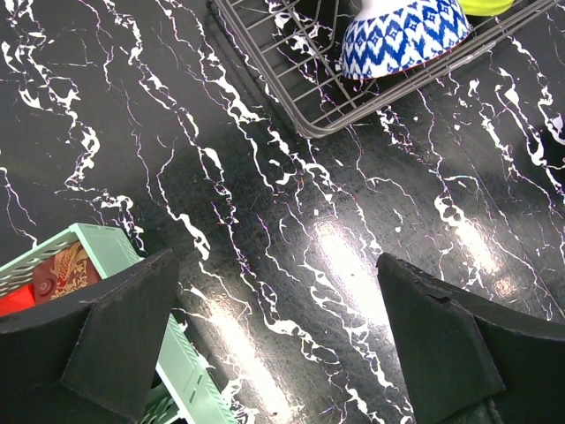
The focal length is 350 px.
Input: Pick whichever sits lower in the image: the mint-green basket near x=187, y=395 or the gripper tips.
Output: The mint-green basket near x=187, y=395.
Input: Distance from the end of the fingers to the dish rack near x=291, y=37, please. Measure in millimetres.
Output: Approximately 315 millimetres.
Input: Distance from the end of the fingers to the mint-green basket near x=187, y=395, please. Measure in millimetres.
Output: Approximately 185 millimetres.
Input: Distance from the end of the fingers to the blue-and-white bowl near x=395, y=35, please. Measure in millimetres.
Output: Approximately 229 millimetres.
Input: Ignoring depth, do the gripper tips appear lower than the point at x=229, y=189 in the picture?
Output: Yes.
